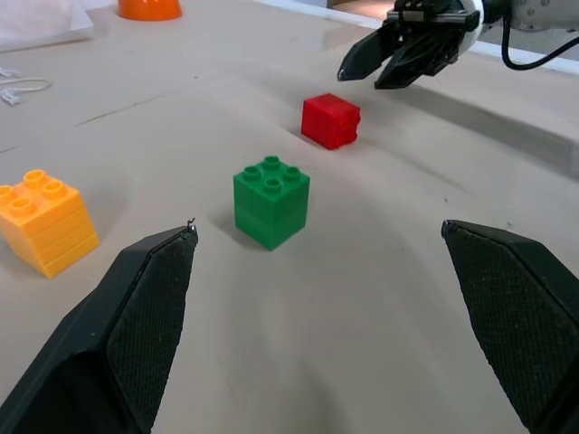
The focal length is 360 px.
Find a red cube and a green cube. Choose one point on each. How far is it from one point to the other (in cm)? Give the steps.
Red cube: at (330, 119), depth ≈ 28.1 cm
Green cube: at (272, 189), depth ≈ 18.4 cm
Offset in the image plane ≈ 7.5 cm
Depth offset = 28.1 - 18.4 = 9.7 cm
Distance = √(offset in the image plane² + depth offset²) = √(7.5² + 9.7²) = 12.3 cm
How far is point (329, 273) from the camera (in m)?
0.194
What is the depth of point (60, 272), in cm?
18.2
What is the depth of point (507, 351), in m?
0.073
